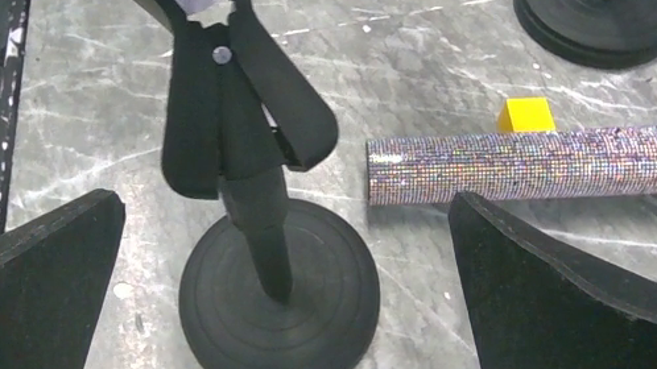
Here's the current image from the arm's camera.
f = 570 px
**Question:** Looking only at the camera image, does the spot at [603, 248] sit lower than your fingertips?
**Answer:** yes

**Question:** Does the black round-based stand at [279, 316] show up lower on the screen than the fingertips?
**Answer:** yes

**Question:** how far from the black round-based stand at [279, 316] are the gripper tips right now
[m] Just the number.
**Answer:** 0.176

